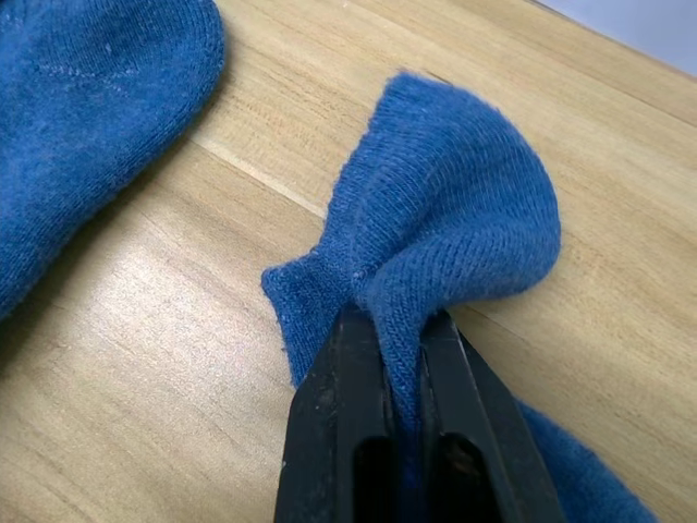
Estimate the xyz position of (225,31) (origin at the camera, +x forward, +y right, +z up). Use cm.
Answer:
(13.6, -4.0, 7.3)

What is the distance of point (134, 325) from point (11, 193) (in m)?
0.045

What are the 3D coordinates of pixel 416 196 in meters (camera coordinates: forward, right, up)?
(0.092, 0.014, 0.013)

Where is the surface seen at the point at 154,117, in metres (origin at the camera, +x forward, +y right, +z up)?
(0.121, -0.056, 0.041)

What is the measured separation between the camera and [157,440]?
9.9cm

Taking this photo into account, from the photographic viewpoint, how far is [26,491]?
0.095m

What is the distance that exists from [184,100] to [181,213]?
34mm

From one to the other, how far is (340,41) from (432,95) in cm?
4.3

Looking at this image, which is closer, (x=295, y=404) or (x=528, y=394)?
(x=295, y=404)

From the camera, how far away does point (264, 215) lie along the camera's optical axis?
11.6 centimetres

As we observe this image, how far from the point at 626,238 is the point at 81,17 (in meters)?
0.164

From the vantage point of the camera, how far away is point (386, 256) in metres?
0.089

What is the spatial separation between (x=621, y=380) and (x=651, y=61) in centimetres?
9.7

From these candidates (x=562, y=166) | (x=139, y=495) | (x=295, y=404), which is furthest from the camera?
(x=562, y=166)

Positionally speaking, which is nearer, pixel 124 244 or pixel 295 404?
pixel 295 404

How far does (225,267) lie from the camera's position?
0.367 ft

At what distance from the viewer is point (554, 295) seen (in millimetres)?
110

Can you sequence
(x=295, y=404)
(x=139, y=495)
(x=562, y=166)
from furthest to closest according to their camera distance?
(x=562, y=166) > (x=139, y=495) > (x=295, y=404)

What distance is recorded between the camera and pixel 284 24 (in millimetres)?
134

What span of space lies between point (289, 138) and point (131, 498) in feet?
0.323

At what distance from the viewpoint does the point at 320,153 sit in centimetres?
12.2

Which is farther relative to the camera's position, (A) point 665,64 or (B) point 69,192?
(A) point 665,64

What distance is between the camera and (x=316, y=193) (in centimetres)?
11.8
